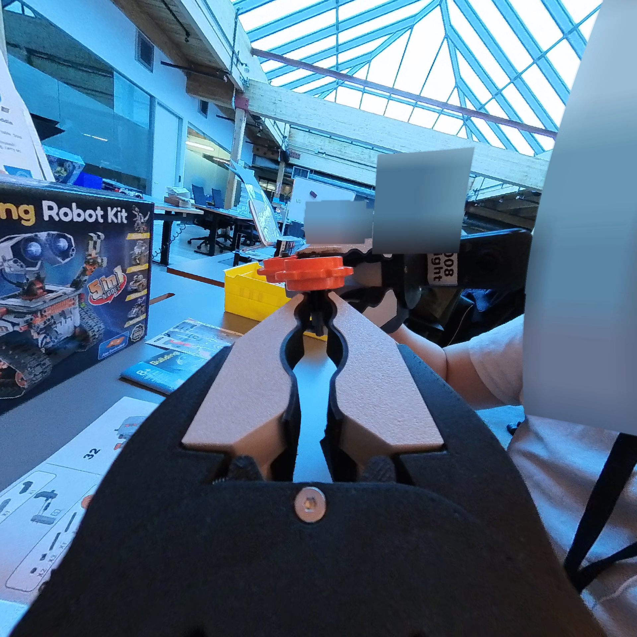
Operator: Estimate how far from the lens the point at (185, 254) is.
Robot: About 400 cm
Operator: Is the point at (488, 14) nearer the camera than the point at (101, 381), or is it the reverse?
Robot: The point at (101, 381)
Operator: When you look at this photo, can you tell me which of the two, the point at (433, 379) or the point at (396, 17), is positioned farther away from the camera that took it?
Robot: The point at (396, 17)
Operator: Is it the point at (130, 69) or the point at (308, 421) that's closer to the camera?
Robot: The point at (308, 421)
Operator: Compute the norm of the vector from the point at (396, 17) to the point at (433, 379).
Robot: About 754 cm
